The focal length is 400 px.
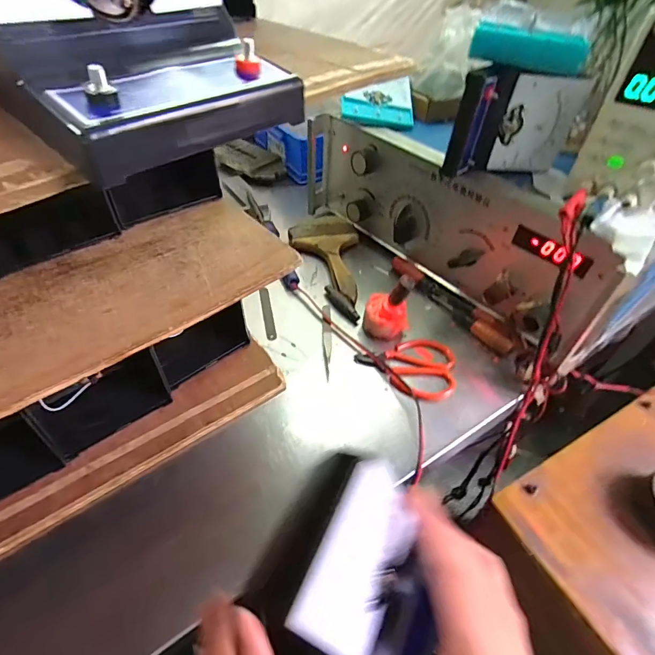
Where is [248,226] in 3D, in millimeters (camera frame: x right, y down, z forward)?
(-71, -91, 362)

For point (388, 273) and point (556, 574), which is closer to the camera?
point (556, 574)

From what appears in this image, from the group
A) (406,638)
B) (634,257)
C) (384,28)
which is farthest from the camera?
(384,28)

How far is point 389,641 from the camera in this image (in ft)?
0.844

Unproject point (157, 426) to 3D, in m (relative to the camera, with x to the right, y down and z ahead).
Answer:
(-0.158, 0.092, 0.372)

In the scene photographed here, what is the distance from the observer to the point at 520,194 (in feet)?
1.388

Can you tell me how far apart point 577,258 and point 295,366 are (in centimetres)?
30.8

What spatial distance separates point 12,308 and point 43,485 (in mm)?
157

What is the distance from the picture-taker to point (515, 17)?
0.375 m

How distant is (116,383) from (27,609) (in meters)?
0.337

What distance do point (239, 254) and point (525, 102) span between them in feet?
1.078

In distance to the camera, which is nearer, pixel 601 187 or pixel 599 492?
pixel 601 187

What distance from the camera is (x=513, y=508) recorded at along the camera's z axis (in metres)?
0.458

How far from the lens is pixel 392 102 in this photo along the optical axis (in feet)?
1.805

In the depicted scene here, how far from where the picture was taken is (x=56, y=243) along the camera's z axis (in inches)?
15.43

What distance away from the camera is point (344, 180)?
0.611 m

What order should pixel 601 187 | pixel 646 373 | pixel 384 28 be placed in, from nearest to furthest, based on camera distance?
1. pixel 601 187
2. pixel 384 28
3. pixel 646 373

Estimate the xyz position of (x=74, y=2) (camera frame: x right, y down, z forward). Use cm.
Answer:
(-9.1, -11.8, 14.5)

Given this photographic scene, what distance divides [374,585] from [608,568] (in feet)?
1.077

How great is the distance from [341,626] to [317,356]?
262 millimetres

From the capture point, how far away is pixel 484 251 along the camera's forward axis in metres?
0.472

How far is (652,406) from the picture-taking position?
566 mm
